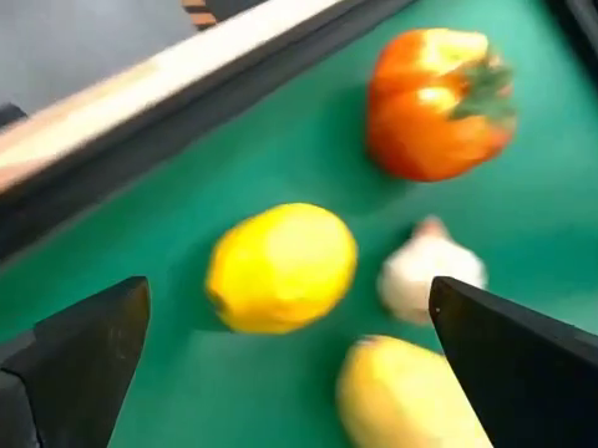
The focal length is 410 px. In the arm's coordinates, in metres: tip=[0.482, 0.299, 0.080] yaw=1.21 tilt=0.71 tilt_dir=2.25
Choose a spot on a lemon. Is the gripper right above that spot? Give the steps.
Lemon: pixel (280, 268)
Going straight down, the gripper lands at: (242, 306)
Gap right in the picture ≈ 0.010 m
Gap up in the picture ≈ 0.013 m
Picture right, in the arm's axes = (cos(yaw), sin(yaw)) = (cos(1.21), sin(1.21)) = (0.353, 0.936)
Picture up, in the arm's axes = (-sin(yaw), cos(yaw)) = (-0.936, 0.353)
Move = gap right × picture right + gap up × picture up = 0.010 × (0.353, 0.936) + 0.013 × (-0.936, 0.353) = (-0.009, 0.014) m
New position = tip + move = (0.482, 0.299) + (-0.009, 0.014) = (0.473, 0.313) m
Distance to move = √((-0.009)² + 0.014²) = 0.017 m
Lined up (within 0.02 m)? 0.017 < 0.02, so yes
